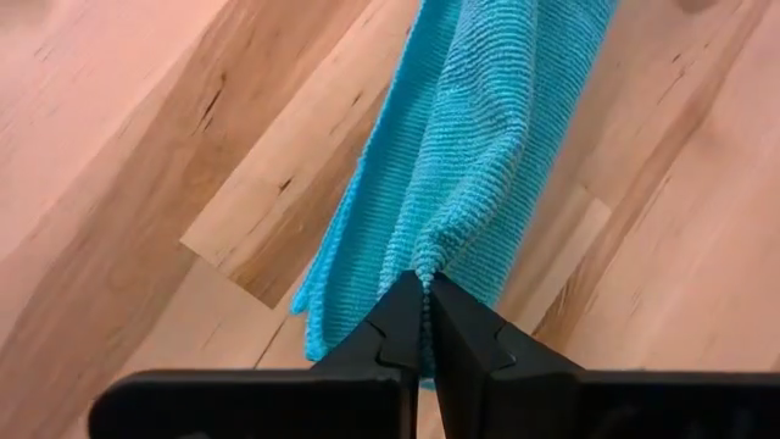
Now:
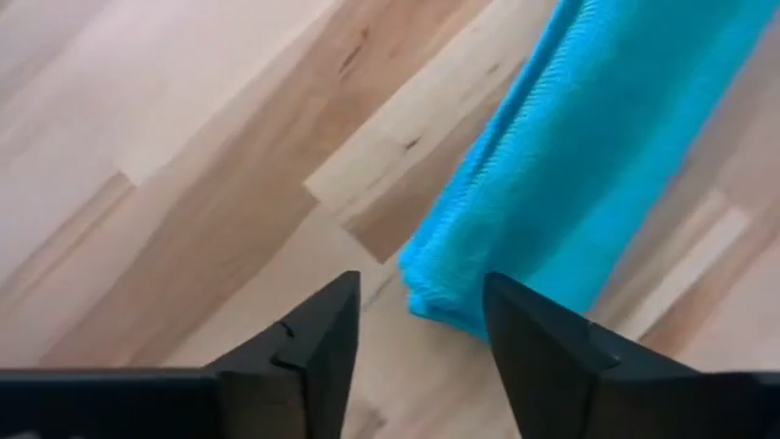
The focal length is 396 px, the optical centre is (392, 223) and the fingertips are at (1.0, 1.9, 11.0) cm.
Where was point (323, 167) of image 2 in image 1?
[198, 220]
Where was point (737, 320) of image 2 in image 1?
[614, 300]
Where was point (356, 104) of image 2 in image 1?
[224, 150]
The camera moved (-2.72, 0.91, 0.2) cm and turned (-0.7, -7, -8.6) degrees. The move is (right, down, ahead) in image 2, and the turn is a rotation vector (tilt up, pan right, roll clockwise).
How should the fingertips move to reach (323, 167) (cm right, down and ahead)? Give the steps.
Match in image 1: (198, 220)
Lens distortion: small
With the camera's turn undone = (198, 220) rotated by (0.7, 7, 8.6) degrees = (257, 191)
Parallax in x = 257 - 323 = -66 px
Pixels from centre = 257 - 392 = -135 px
Depth = (focal length * move right - pixels from centre * move ahead) / parallax = (396 * (-2.72) - (-135) * 0.2) / (-66) = (-1077.12 - (-27)) / (-66) = -1050.12 / (-66) = 15.9 cm
Right of the camera = (x - centre x) * depth / focal length = (323 - 392) * 15.9 / 396 = -2.8 cm
Down from the camera = (y - centre y) * depth / focal length = (167 - 223) * 15.9 / 396 = -2.2 cm
Offset = (right, down, depth) - fingertips = (-2.8, -2.2, 15.9) - (1.0, 1.9, 11.0) = (-3.8, -4.1, 4.9) cm
Is that point where the fingertips would close? no
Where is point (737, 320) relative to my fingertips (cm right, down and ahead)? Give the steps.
Match in image 1: (614, 300)
Lens distortion: small
With the camera's turn undone = (614, 300) rotated by (0.7, 7, 8.6) degrees = (666, 339)
Parallax in x = 666 - 737 = -71 px
Pixels from centre = 666 - 392 = 274 px
Depth = (focal length * move right - pixels from centre * move ahead) / parallax = (396 * (-2.72) - 274 * 0.2) / (-71) = (-1077.12 - 54.8) / (-71) = -1131.92 / (-71) = 15.9 cm
Right of the camera ~ 14.1 cm
Down from the camera ~ 3.9 cm
Offset = (right, down, depth) - fingertips = (14.1, 3.9, 15.9) - (1.0, 1.9, 11.0) = (13.1, 2.0, 4.9) cm
Is that point where the fingertips would close? no
